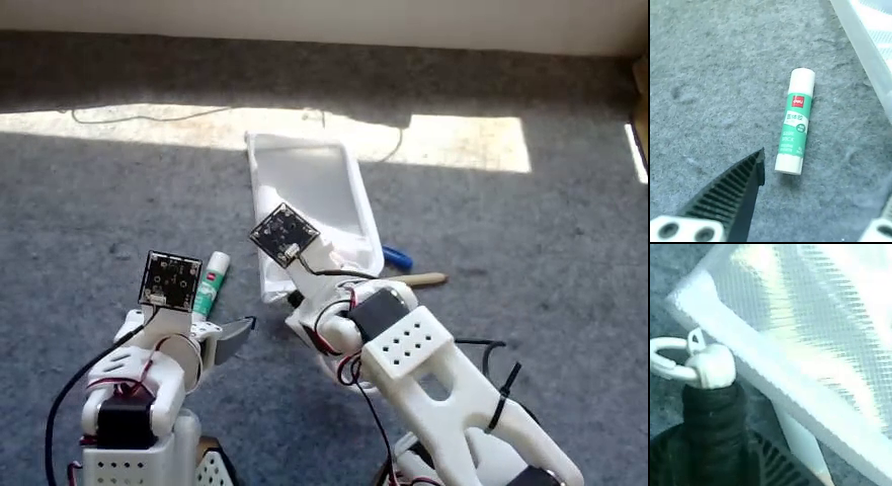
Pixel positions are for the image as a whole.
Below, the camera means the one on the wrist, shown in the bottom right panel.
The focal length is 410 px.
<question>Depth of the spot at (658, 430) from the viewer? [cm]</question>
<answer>Roughly 17.6 cm from the viewpoint.</answer>
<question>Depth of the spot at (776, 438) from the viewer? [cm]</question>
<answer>Roughly 18.4 cm from the viewpoint.</answer>
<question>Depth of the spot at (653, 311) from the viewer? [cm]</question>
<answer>Roughly 17.6 cm from the viewpoint.</answer>
